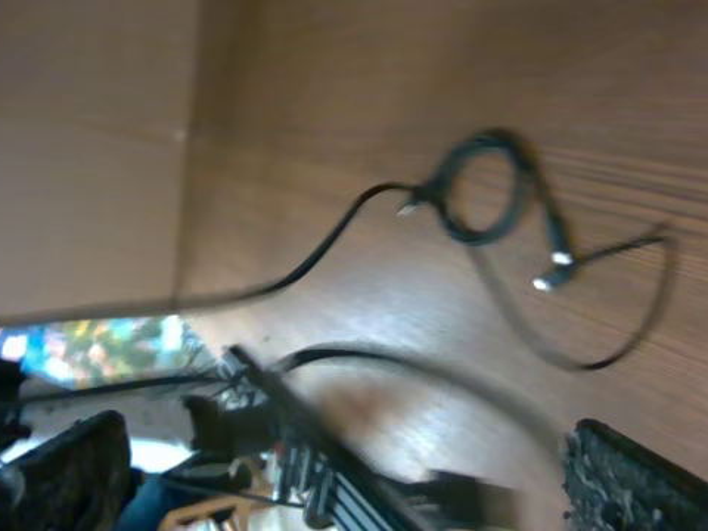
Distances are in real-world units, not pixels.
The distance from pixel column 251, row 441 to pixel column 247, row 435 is 0.9 cm.
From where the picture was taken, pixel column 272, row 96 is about 69.3 cm away.
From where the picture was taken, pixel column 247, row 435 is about 57.6 cm away.
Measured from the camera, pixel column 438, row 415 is 42.7 cm away.
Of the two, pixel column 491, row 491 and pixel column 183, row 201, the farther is pixel column 183, row 201.
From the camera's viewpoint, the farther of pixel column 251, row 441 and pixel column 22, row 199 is pixel column 22, row 199.
